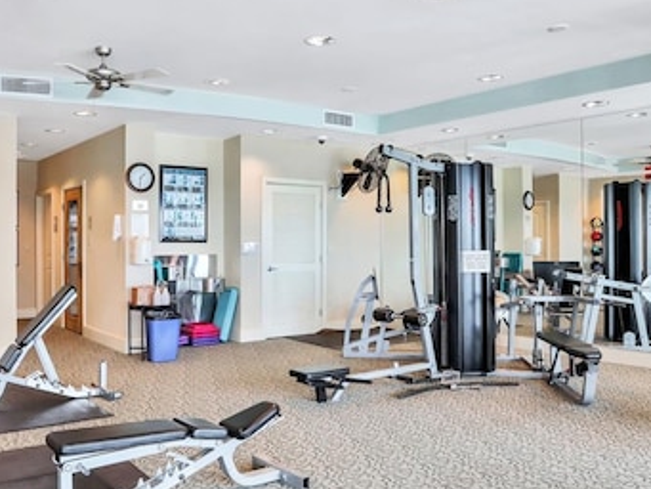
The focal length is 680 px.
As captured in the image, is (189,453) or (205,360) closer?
(189,453)

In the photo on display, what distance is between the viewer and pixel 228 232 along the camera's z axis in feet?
28.5

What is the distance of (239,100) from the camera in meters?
7.30

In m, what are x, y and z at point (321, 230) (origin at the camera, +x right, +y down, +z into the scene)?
(-0.07, -0.20, 9.36)

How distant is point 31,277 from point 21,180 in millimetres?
1624

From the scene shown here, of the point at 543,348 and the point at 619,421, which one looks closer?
the point at 619,421

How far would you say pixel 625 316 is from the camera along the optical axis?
24.7 feet

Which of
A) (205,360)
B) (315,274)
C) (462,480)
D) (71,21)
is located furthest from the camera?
(315,274)

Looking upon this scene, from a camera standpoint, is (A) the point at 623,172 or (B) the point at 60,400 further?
(A) the point at 623,172

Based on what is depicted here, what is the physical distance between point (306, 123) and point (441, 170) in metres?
1.95

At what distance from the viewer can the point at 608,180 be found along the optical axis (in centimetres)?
795

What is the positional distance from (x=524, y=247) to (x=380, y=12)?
4989 mm

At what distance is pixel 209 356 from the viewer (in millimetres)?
7483

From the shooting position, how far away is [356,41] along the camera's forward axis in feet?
17.4

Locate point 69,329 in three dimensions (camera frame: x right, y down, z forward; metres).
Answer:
(-3.72, 1.23, 9.55)

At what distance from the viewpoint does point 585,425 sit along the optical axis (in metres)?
4.94

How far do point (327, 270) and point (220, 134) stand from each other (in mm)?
2461

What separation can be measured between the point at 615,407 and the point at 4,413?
464 cm

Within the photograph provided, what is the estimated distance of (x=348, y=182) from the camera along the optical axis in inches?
368

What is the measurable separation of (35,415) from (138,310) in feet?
9.55

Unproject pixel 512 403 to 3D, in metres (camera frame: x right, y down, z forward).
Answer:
(1.47, 1.27, 5.55)

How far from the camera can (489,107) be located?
718 cm

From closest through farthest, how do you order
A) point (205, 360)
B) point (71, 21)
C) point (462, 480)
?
1. point (462, 480)
2. point (71, 21)
3. point (205, 360)
